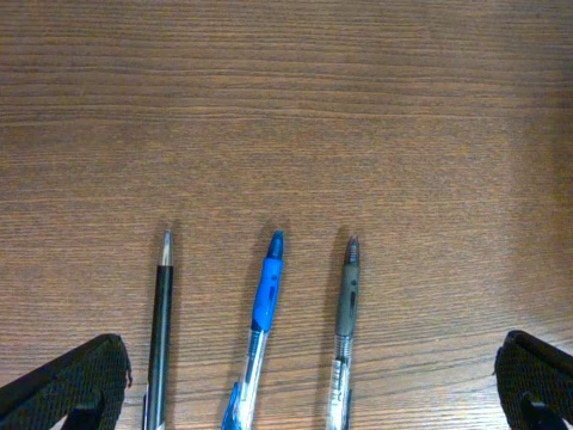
On the horizontal axis of the image, the blue pen near 239,412 is positioned relative to the gripper on the left.
To place the grey pen near 340,399 at the blue pen near 239,412, the robot would have to move it horizontally to the left in the image.
The direction the black pen near 154,400 must move sideways to be horizontally centred in the image is right.
